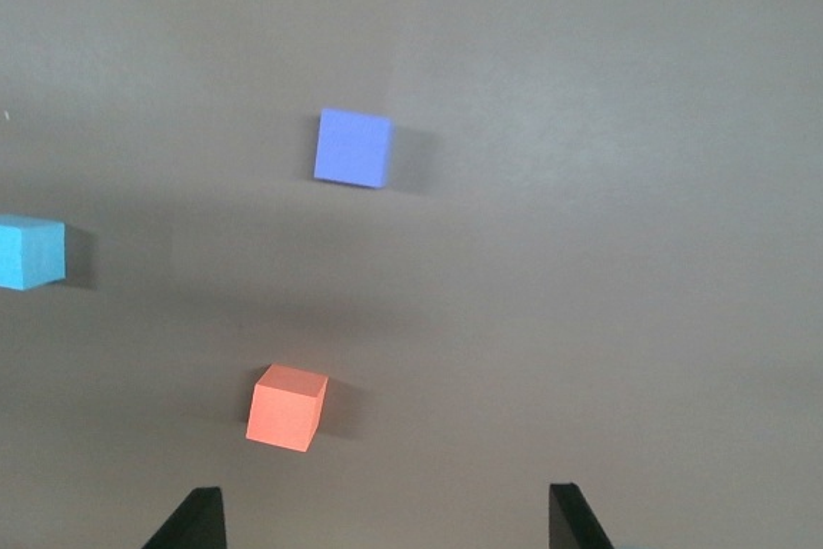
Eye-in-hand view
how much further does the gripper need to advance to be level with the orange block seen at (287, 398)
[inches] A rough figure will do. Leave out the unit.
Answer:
15
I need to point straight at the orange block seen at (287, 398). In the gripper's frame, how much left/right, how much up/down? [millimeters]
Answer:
left: 118, down: 85
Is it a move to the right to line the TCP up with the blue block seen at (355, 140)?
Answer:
no
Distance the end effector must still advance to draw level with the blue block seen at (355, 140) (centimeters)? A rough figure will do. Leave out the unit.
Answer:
34
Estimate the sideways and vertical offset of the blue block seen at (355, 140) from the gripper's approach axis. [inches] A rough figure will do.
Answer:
left: 2, up: 6
